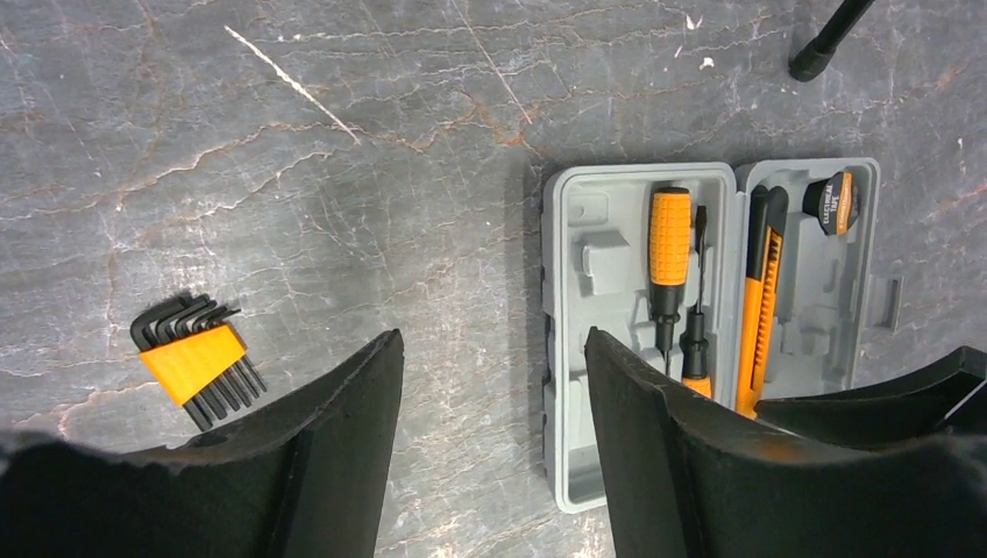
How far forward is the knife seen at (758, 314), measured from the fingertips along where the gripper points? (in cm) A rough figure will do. 11 cm
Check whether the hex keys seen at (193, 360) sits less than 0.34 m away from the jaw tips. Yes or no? yes
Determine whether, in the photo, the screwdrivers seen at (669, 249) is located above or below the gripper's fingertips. above
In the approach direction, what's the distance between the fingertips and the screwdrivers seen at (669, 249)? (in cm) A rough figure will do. 12 cm
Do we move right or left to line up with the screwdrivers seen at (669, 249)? right
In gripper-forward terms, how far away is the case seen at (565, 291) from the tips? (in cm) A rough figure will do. 9 cm
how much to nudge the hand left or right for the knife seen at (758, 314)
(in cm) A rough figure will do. right 17 cm
